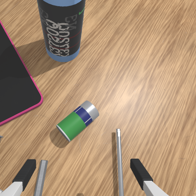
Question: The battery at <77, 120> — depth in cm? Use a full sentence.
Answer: From the viewpoint of this photo, the battery at <77, 120> is 19.7 cm away.

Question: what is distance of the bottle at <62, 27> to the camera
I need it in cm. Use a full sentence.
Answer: From the lens, the bottle at <62, 27> is about 18.3 cm away.

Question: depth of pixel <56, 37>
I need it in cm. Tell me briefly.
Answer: The picture puts pixel <56, 37> at a depth of 19.8 cm.

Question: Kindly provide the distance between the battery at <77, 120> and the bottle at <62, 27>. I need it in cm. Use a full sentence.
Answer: The straight-line distance between the battery at <77, 120> and the bottle at <62, 27> is 10.7 cm.

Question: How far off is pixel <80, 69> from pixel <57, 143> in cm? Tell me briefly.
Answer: The estimated distance from pixel <80, 69> to pixel <57, 143> is 11.2 cm.

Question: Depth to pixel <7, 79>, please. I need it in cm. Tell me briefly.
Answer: Pixel <7, 79> lies at roughly 21.6 cm from the camera.

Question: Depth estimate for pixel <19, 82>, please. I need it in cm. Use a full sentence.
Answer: The distance between the camera and pixel <19, 82> comes out to 21.8 cm.

